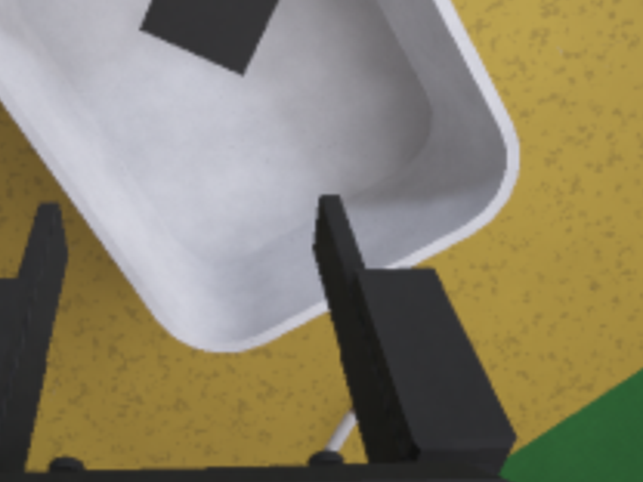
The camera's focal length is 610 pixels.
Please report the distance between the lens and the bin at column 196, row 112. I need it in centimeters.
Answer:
32.6 centimeters
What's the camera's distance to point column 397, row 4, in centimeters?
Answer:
29.1 centimeters
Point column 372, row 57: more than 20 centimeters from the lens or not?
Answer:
Yes
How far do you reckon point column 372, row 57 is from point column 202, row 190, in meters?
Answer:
0.120 meters
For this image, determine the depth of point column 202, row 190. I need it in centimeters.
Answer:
34.5 centimeters
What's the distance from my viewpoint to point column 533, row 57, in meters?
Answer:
0.353 meters
